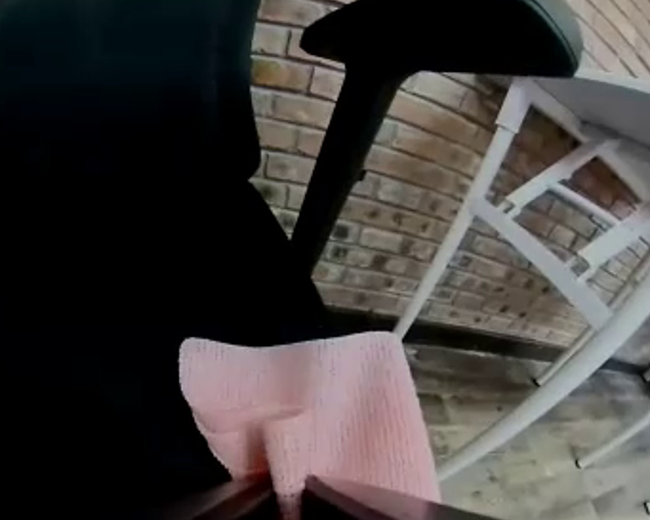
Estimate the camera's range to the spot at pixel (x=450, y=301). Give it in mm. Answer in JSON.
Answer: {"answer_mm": 839}
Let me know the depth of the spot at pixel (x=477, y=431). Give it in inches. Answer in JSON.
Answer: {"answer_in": 26.2}
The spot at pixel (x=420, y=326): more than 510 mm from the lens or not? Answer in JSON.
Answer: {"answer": true}
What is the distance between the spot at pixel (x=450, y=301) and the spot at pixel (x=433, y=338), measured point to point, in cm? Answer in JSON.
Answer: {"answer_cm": 13.4}
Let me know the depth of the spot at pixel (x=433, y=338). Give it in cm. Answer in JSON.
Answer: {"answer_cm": 88.1}
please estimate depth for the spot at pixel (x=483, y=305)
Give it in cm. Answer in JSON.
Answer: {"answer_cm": 86.2}
